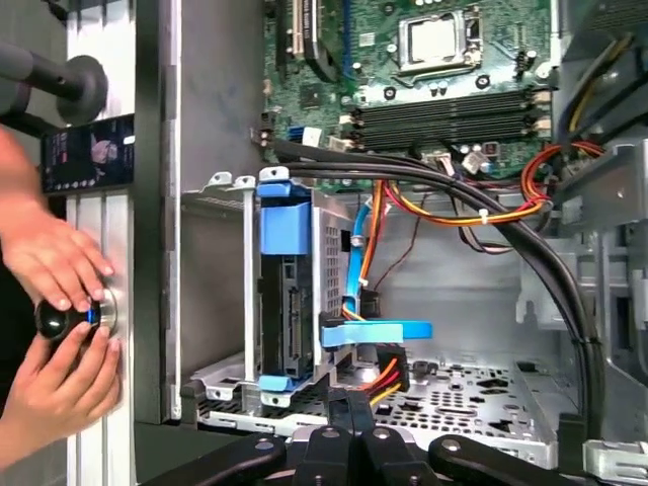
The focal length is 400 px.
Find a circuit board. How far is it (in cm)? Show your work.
Pixel: (467, 50)
Edges: (264, 89), (541, 89)
Apparent span = 541 - 264 = 277 px
Actual span ≈ 23.5 cm
Distance from the camera = focal length * actual span / apparent span = 400 * 23.5 / 277 = 33.9 cm
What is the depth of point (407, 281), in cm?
35.0
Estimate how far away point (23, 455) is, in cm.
42.0
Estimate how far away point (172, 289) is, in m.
0.23
